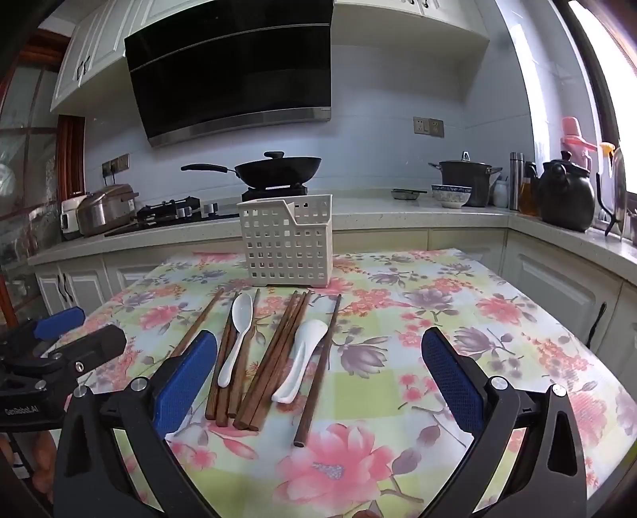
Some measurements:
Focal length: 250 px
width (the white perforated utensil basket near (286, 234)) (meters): 0.148
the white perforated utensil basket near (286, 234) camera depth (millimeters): 388
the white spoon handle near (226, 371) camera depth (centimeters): 20.5
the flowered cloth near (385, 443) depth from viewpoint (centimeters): 14.2
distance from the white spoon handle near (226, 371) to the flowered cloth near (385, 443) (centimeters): 15.4
